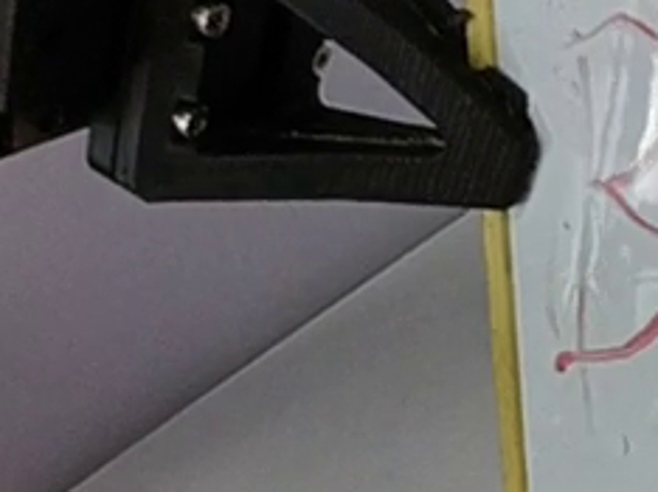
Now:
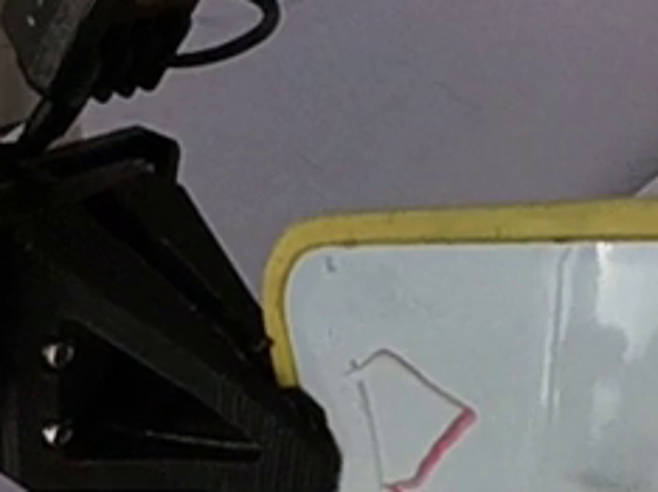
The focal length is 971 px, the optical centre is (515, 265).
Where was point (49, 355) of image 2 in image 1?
[199, 21]
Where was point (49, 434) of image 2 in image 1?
[180, 122]
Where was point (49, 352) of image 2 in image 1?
[200, 17]
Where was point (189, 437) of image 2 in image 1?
[357, 131]
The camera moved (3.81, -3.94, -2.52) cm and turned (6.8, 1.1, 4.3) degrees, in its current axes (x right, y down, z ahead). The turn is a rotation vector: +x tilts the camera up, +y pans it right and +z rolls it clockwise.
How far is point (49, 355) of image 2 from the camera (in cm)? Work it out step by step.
Same point in image 1: (199, 21)
Lens distortion: too large to triangulate
Estimated depth ≈ 18.9 cm
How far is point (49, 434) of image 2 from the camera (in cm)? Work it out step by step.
Same point in image 1: (180, 122)
Lens distortion: too large to triangulate
Estimated depth ≈ 19.6 cm
